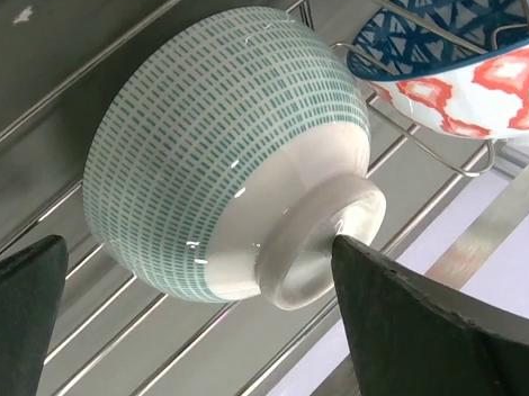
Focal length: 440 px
For moving the red-orange floral bowl at (508, 92) to the dish rack at (305, 10), state the direction in the image: up or down. Return JSON. Answer: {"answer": "up"}
If the robot picked up the red-orange floral bowl at (508, 92), which horizontal direction would it need to carry it to reach the dish rack at (305, 10)? Return JSON. Answer: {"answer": "left"}
i need to know: does the red-orange floral bowl at (508, 92) go farther from the camera or closer to the camera when it's moved to the dish rack at (305, 10)? Return JSON. Answer: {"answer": "farther"}
